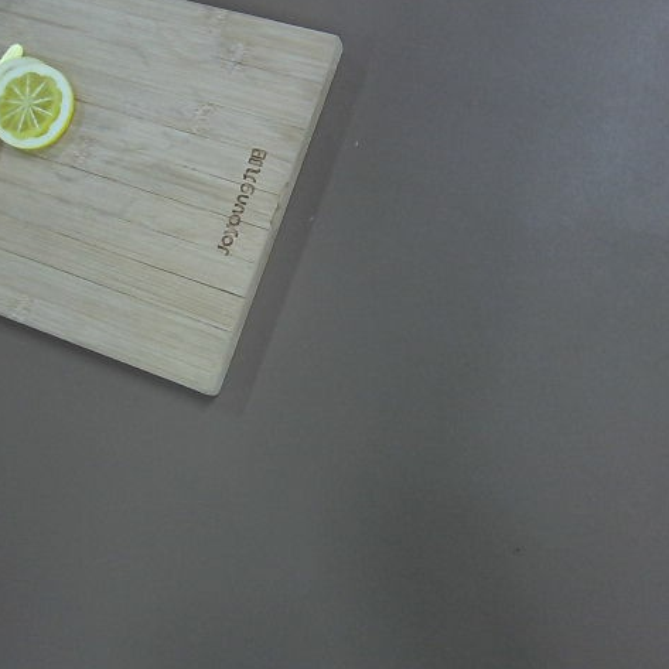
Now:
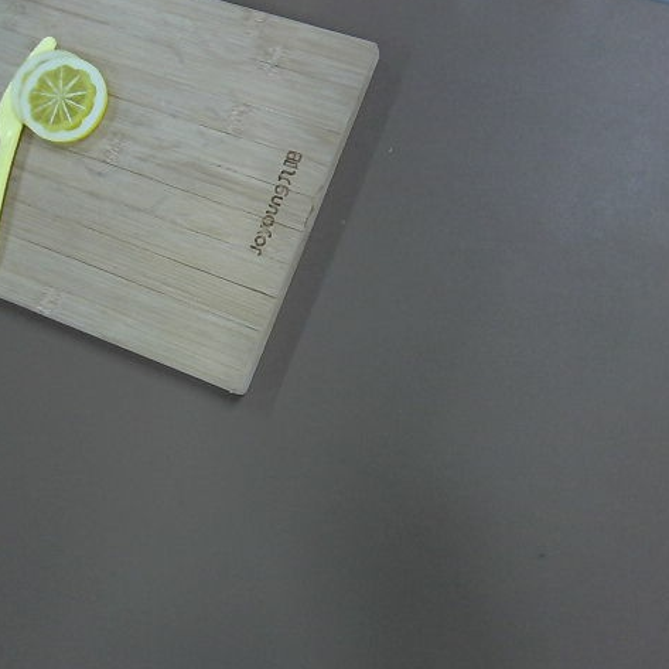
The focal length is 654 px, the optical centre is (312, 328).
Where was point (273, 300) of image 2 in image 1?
[242, 300]
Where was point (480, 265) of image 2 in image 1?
[449, 257]
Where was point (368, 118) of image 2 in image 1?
[333, 112]
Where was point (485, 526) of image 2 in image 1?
[460, 522]
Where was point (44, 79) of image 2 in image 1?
[11, 87]
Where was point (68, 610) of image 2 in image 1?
[50, 613]
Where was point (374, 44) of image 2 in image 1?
[336, 37]
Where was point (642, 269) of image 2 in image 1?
[614, 255]
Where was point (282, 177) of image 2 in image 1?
[247, 175]
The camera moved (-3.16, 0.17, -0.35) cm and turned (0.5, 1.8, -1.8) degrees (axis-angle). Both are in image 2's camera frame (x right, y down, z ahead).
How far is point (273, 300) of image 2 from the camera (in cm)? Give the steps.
Same point in image 1: (242, 300)
Lens distortion: small
Corrected for the turn = (242, 300) rotated by (-0.5, -1.8, 1.8) degrees = (222, 303)
Shift in x = 222 - 273 = -51 px
Pixels from centre = 222 - 312 = -90 px
Depth = (focal length × move right - pixels from centre × move ahead) / shift = (654 × (-3.16) - (-90) × (-0.35)) / (-51) = (-2066.64 - 31.5) / (-51) = -2098.14 / (-51) = 41.1 cm
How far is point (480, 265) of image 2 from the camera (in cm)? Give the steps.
Same point in image 1: (449, 257)
Lens distortion: small
Corrected for the turn = (449, 257) rotated by (-0.5, -1.8, 1.8) degrees = (430, 267)
Shift in x = 430 - 480 = -50 px
Pixels from centre = 430 - 312 = 118 px
Depth = (focal length × move right - pixels from centre × move ahead) / shift = (654 × (-3.16) - 118 × (-0.35)) / (-50) = (-2066.64 - (-41.3)) / (-50) = -2025.34 / (-50) = 40.5 cm
